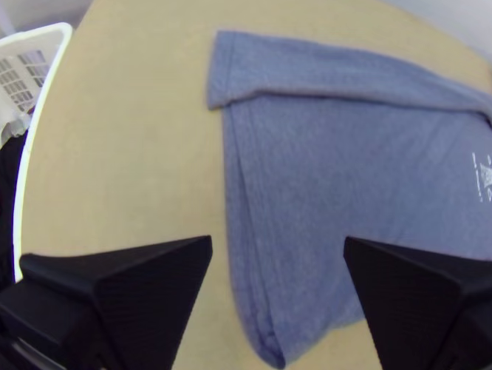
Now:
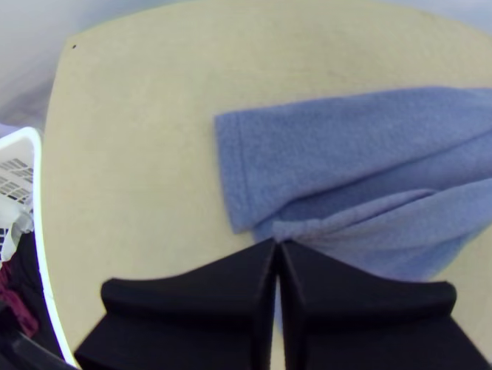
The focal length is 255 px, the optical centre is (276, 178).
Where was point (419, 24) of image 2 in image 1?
[403, 21]
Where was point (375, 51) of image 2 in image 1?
[356, 26]
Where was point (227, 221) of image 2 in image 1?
[205, 98]
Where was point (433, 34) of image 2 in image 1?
[414, 31]
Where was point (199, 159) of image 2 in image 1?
[198, 55]
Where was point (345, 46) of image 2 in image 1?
[331, 16]
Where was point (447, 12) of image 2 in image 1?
[438, 28]
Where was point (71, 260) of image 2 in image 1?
[63, 113]
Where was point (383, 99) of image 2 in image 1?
[353, 55]
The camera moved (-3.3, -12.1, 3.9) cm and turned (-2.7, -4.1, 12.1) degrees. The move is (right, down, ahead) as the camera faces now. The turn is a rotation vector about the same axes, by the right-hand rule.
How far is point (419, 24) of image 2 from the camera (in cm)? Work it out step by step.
Same point in image 1: (403, 21)
Lens distortion: too large to triangulate
Estimated depth ≈ 31.9 cm
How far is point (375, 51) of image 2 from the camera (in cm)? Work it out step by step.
Same point in image 1: (356, 26)
Lens distortion: too large to triangulate
Estimated depth ≈ 28.7 cm
